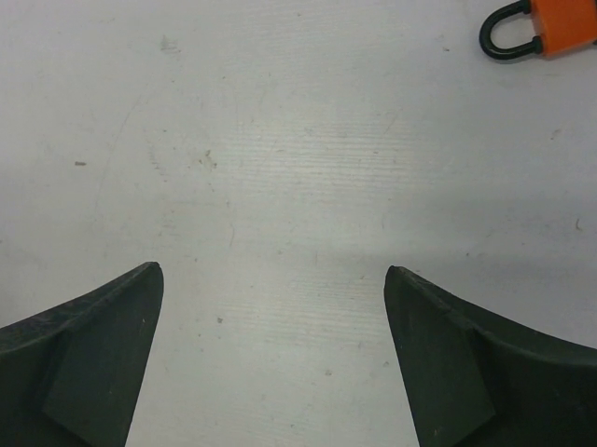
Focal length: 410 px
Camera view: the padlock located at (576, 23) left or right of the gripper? right
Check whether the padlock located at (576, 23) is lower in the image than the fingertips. no
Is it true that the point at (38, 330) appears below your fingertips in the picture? yes
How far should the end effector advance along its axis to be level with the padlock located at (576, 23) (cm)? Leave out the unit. 14.6
